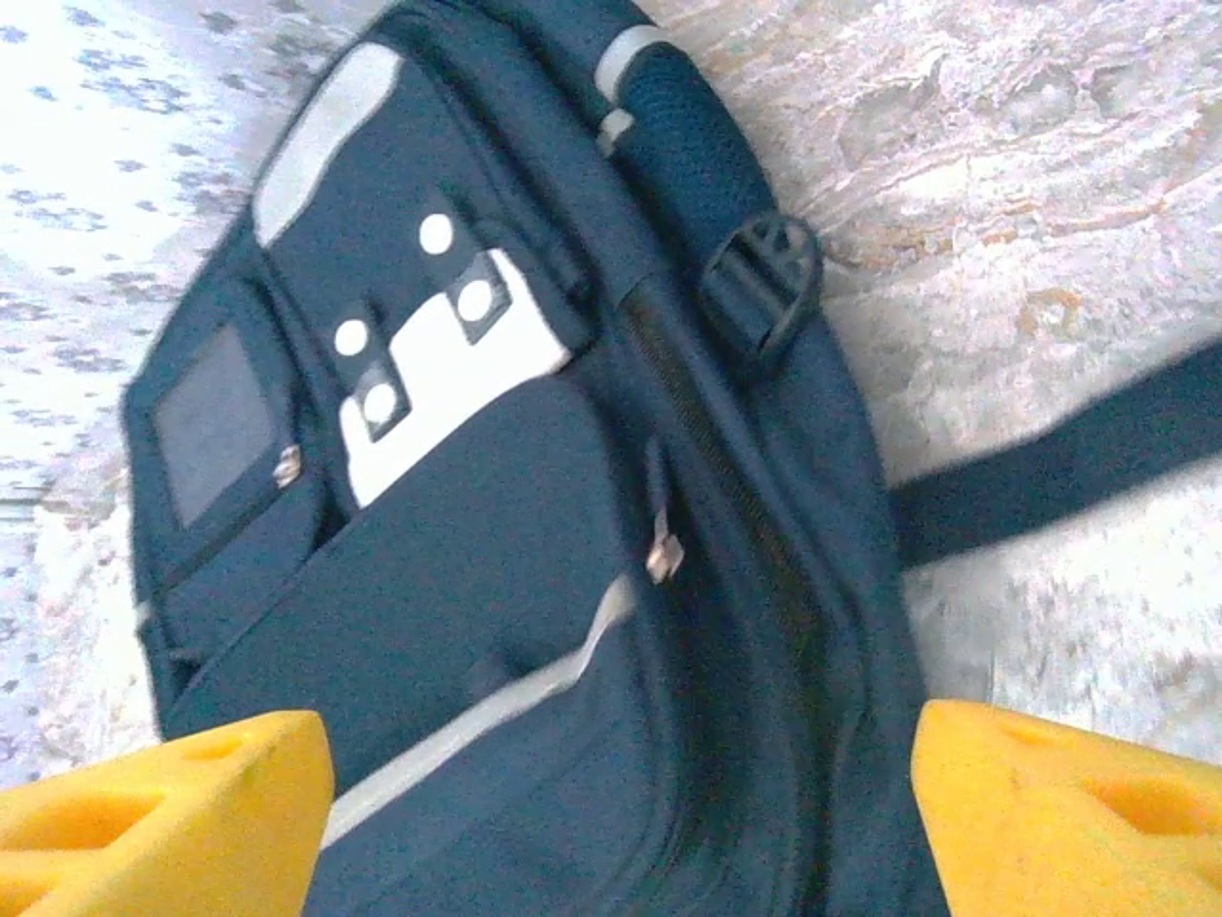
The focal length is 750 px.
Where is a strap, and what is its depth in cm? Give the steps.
Location: (1152, 428)
Opposite edges: (1052, 431), (1087, 507)
Span in pixels = √((1087 − 1052)² + (507 − 431)²) = 84 px
Actual span ≈ 2.1 cm
Distance = focal length × actual span ÷ span in pixels = 750 × 2.1 ÷ 84 = 18.8 cm
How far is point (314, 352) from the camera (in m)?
0.310
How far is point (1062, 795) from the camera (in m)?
0.067
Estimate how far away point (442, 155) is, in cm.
27.0
